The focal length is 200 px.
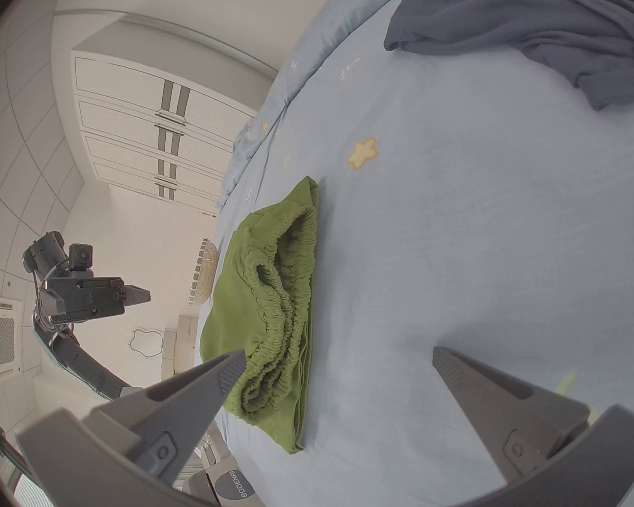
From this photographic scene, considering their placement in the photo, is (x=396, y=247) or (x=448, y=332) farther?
(x=396, y=247)

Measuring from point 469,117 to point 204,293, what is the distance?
764 mm

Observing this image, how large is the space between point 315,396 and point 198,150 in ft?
5.92

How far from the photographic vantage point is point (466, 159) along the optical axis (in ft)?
0.30

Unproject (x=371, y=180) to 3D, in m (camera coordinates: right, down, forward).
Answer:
(0.044, -0.060, 0.155)

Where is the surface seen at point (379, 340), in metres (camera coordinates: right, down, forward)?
(0.037, 0.053, 0.113)

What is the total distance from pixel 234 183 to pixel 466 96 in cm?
104.4

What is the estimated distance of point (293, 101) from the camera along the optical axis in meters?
0.52

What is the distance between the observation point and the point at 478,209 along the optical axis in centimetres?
8.2

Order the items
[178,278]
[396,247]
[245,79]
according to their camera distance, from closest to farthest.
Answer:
[396,247] < [245,79] < [178,278]

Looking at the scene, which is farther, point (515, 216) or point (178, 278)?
point (178, 278)

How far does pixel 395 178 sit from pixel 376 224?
0.04 m

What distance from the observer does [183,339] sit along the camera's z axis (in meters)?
2.51

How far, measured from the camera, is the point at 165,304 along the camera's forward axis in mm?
2718

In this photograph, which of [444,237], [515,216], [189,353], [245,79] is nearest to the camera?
[515,216]

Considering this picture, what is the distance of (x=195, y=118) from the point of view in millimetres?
1089

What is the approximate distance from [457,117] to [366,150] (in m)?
0.09

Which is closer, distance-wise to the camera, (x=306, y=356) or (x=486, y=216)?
(x=486, y=216)

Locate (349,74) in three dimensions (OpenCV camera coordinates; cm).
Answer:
(4.7, -28.8, 25.2)

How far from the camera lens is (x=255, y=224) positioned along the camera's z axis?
196mm

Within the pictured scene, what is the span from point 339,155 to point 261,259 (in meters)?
0.14

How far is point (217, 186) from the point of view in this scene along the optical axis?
1.79m

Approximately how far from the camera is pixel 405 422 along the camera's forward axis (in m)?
0.08
